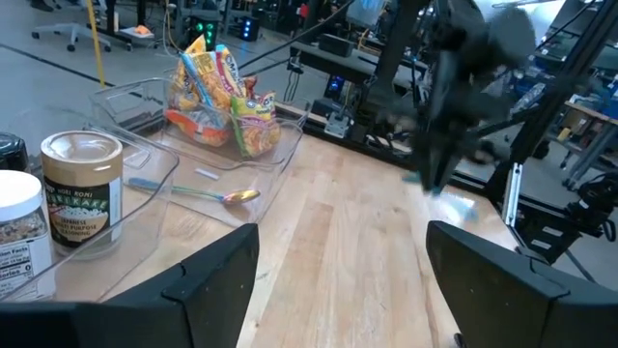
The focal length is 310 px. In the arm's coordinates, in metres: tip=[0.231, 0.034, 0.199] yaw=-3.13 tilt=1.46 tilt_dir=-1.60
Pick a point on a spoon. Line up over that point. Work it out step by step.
Spoon: at (238, 197)
Spot straight below the gripper: below the picture
Gap right in the picture ≈ -0.064 m
Gap up in the picture ≈ 0.304 m
Picture right, in the arm's axes = (cos(yaw), sin(yaw)) = (cos(-3.13), sin(-3.13)) = (-1.000, -0.012)
Picture up, in the arm's axes = (-sin(yaw), cos(yaw)) = (0.012, -1.000)
Move = gap right × picture right + gap up × picture up = -0.064 × (-1.000, -0.012) + 0.304 × (0.012, -1.000) = (0.068, -0.303) m
New position = tip + move = (0.231, 0.034) + (0.068, -0.303) = (0.299, -0.269) m
Distance to move = √(0.068² + (-0.303)²) = 0.311 m
Lined up to begin with (within 0.02 m)? 0.311 ≥ 0.02, so no
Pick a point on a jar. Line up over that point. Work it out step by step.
Jar: at (80, 153)
Spot straight below the gripper: below the picture
Gap right in the picture ≈ -0.188 m
Gap up in the picture ≈ 0.153 m
Picture right, in the arm's axes = (cos(yaw), sin(yaw)) = (cos(-3.13), sin(-3.13)) = (-1.000, -0.012)
Picture up, in the arm's axes = (-sin(yaw), cos(yaw)) = (0.012, -1.000)
Move = gap right × picture right + gap up × picture up = -0.188 × (-1.000, -0.012) + 0.153 × (0.012, -1.000) = (0.190, -0.151) m
New position = tip + move = (0.231, 0.034) + (0.190, -0.151) = (0.421, -0.117) m
Distance to move = √(0.190² + (-0.151)²) = 0.243 m
Lined up to begin with (within 0.02 m)? 0.243 ≥ 0.02, so no
